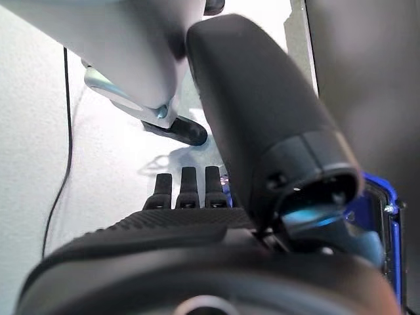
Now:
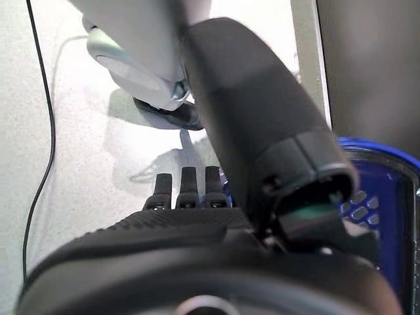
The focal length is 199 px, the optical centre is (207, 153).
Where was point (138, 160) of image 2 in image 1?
[144, 172]
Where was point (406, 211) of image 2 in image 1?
[377, 225]
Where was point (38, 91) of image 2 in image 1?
[56, 112]
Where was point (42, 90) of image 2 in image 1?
[61, 111]
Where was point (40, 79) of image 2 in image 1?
[58, 101]
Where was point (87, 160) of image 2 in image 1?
[99, 172]
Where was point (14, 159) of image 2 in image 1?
[36, 171]
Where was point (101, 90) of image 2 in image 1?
[111, 110]
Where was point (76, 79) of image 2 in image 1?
[90, 101]
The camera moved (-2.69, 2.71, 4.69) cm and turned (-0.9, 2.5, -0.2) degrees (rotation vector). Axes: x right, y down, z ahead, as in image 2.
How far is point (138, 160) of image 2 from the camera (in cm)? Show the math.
Same point in image 1: (144, 172)
Lens distortion: small
With the camera's turn undone = (144, 172) rotated by (0.9, -2.5, 0.2) degrees = (134, 169)
Disparity in y = 169 - 160 = 9 px, too small to triangulate
Depth by eye ≈ 52.3 cm
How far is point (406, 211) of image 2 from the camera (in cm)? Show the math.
Same point in image 1: (377, 225)
Lens distortion: small
With the camera's turn undone = (377, 225) rotated by (0.9, -2.5, 0.2) degrees = (361, 220)
Disparity in x = 361 - 406 = -45 px
Pixels from centre = 361 - 207 = 154 px
Depth = (focal length × move right - pixels from centre × move ahead) / disparity = (199 × (-2.69) - 154 × 4.69) / (-45) = (-535.31 - 722.26) / (-45) = -1257.57 / (-45) = 27.9 cm
